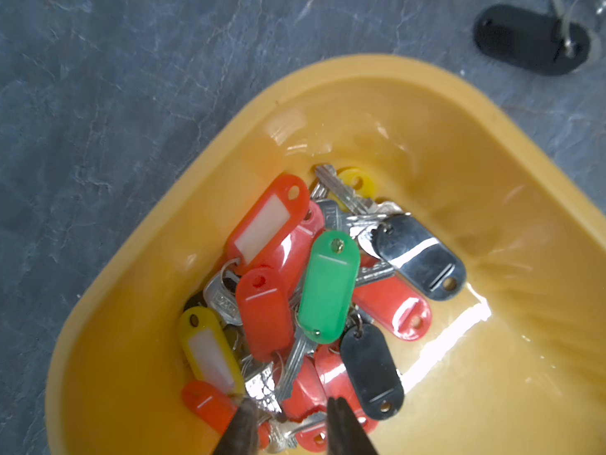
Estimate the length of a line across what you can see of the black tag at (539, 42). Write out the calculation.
True size: about 5.1 cm
Opposite edges: (476, 21), (587, 58)
Apparent size = sqrt((587 - 476)^2 + (58 - 21)^2) = 117 px
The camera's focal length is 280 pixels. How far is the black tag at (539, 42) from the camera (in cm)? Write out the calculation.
Depth = focal length * true size / apparent size = 280 * 5.1 / 117 = 12.2 cm
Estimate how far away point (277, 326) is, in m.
0.128
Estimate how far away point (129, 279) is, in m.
0.087
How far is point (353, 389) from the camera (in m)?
0.132
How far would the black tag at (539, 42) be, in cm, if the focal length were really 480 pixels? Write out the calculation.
Depth = focal length * true size / apparent size = 480 * 5.1 / 117 = 20.9 cm
